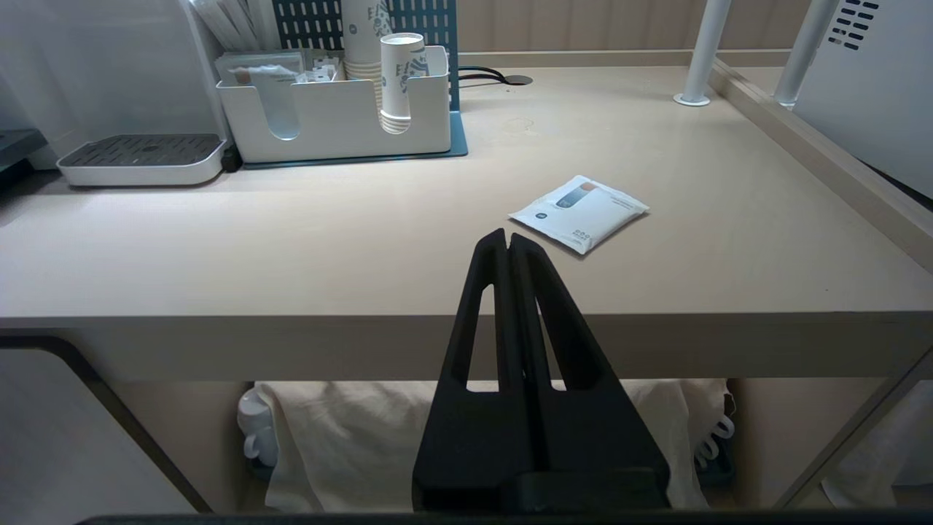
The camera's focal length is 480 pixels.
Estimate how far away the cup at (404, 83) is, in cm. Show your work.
Real size ~ 9.9 cm
Edge pixels: (404, 33), (405, 118)
Size in the image = sqrt((405 - 404)**2 + (118 - 33)**2) = 85 px
Depth = focal length * real size / size in the image = 480 * 9.9 / 85 = 55.9 cm
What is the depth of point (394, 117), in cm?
60.1
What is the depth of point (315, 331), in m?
0.417
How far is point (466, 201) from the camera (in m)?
0.543
